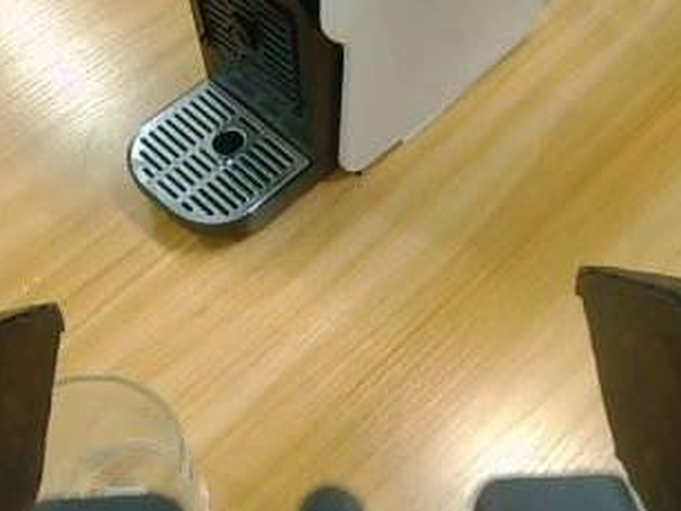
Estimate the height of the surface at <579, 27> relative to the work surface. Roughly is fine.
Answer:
Roughly 0 centimeters
